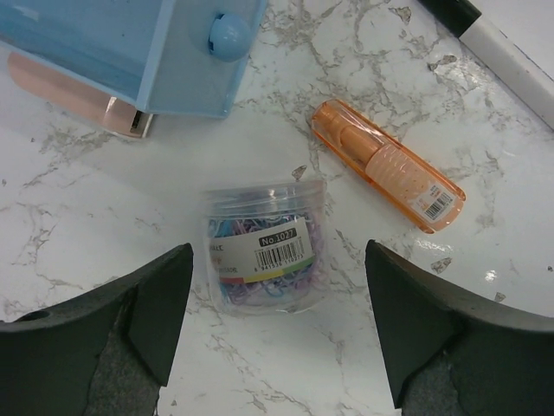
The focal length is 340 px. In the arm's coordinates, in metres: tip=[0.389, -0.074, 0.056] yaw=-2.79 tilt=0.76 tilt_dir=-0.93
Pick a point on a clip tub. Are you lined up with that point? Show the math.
Clip tub: at (264, 256)
Spot straight below the gripper: (278, 251)
Offset right in the picture ≈ -0.002 m
Offset up in the picture ≈ 0.002 m
Picture right, in the arm's axes = (cos(yaw), sin(yaw)) = (cos(-2.79), sin(-2.79)) = (-0.939, -0.344)
Picture up, in the arm's axes = (-sin(yaw), cos(yaw)) = (0.344, -0.939)
Move = offset right × picture right + offset up × picture up = -0.002 × (-0.939, -0.344) + 0.002 × (0.344, -0.939) = (0.003, -0.001) m
New position = tip + move = (0.389, -0.074) + (0.003, -0.001) = (0.392, -0.075) m
Distance to move = √(0.003² + (-0.001)²) = 0.003 m
Lined up (within 0.02 m)? 0.003 < 0.02, so yes
